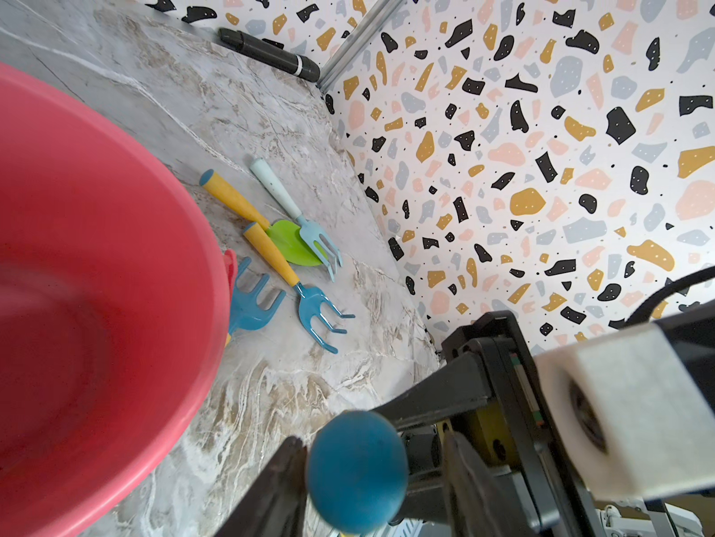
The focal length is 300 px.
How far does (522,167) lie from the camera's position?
0.605 meters

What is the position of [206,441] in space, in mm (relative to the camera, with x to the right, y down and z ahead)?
(-156, 169, 318)

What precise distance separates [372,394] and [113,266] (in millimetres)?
398

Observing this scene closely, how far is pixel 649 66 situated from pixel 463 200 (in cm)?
35.8

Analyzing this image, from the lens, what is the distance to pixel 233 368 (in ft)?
1.198

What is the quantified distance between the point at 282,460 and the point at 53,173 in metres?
0.227

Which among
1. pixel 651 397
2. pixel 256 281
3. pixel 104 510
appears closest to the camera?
pixel 651 397

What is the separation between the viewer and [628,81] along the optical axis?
1.633 ft

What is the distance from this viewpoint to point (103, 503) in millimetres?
128

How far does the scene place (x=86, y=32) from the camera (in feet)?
1.266

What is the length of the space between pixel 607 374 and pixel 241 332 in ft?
1.269

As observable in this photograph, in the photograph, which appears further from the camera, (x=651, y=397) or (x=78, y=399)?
(x=78, y=399)

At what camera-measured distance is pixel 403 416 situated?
0.419 ft

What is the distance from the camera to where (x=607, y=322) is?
0.585 m

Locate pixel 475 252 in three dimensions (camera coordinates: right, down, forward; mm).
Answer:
(279, -33, 691)

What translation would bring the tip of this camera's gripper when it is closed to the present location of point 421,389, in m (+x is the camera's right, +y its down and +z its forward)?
(0.022, -0.003, 0.037)

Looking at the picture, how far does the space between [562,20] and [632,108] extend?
0.190 meters

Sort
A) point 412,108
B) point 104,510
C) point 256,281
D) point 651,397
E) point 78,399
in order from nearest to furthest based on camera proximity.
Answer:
1. point 651,397
2. point 104,510
3. point 78,399
4. point 256,281
5. point 412,108

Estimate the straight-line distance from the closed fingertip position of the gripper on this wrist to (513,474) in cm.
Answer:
6.3

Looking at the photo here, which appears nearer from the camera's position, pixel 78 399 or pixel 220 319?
pixel 220 319

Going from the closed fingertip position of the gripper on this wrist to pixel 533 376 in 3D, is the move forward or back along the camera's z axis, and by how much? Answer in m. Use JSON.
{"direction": "forward", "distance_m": 0.038}

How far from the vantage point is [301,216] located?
522mm

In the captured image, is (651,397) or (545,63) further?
(545,63)

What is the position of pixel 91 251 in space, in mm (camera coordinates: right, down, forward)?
(-202, -12, 245)

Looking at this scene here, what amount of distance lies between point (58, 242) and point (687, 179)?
83.0 centimetres

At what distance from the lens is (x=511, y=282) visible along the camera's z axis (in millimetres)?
664

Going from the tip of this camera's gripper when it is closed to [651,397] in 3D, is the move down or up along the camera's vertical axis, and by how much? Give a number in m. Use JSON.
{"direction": "up", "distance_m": 0.029}
